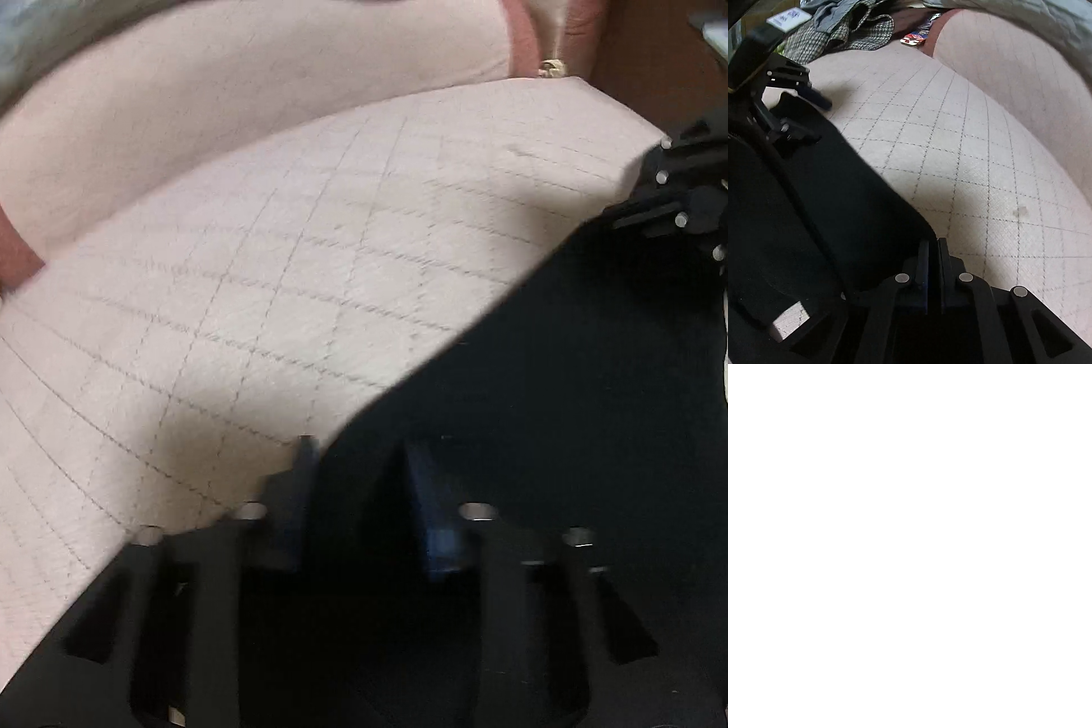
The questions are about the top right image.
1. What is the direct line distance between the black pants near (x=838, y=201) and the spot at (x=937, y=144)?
0.119 m
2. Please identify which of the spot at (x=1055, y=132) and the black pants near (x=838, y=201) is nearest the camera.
the black pants near (x=838, y=201)
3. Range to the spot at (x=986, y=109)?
0.247 m
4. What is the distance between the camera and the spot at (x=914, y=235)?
0.134 m
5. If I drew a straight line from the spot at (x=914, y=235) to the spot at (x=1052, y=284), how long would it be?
0.152 m
